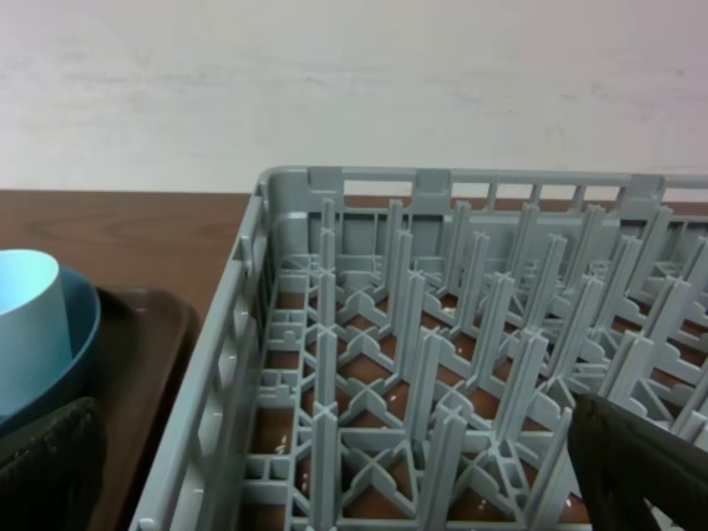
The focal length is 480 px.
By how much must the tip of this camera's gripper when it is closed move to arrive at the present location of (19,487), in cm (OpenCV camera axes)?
(-4.2, -0.2, -2.9)

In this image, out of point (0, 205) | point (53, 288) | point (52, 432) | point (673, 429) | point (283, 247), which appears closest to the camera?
point (52, 432)

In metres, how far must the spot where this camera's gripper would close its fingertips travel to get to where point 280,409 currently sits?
0.217

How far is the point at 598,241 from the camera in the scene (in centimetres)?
44.8

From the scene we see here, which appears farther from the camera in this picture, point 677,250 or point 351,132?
point 351,132

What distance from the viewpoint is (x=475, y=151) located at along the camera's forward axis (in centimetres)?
59.6

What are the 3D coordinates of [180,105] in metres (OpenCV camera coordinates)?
(-0.205, -0.189, 0.551)

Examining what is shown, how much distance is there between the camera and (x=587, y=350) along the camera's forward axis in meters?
0.358

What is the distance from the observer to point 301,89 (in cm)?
55.0

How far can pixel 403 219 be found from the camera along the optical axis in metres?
0.437

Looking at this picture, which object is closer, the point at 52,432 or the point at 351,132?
the point at 52,432

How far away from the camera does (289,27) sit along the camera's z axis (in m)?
0.516

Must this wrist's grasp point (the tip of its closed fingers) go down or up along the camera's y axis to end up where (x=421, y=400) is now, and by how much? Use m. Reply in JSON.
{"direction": "down", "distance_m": 0.041}

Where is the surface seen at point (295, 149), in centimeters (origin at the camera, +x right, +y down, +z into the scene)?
(-7.2, -14.2, 58.5)

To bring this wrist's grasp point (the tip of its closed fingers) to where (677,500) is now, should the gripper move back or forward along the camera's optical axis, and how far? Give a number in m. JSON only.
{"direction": "back", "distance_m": 0.025}

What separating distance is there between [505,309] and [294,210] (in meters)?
0.212

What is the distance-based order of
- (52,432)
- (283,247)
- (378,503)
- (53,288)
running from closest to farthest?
(52,432), (378,503), (53,288), (283,247)

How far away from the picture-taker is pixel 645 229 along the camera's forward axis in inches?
17.14

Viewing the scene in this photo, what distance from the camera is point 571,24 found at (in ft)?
1.736

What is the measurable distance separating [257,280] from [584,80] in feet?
1.516

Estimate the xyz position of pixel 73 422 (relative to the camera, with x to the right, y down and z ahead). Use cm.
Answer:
(-5.0, 2.8, 8.2)

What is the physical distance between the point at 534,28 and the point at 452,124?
130 mm

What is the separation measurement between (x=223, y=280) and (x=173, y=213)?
1.104 feet

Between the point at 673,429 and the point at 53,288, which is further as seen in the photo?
the point at 673,429

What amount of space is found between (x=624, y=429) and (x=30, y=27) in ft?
2.123

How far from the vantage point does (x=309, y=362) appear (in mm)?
329

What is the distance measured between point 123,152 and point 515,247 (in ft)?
1.541
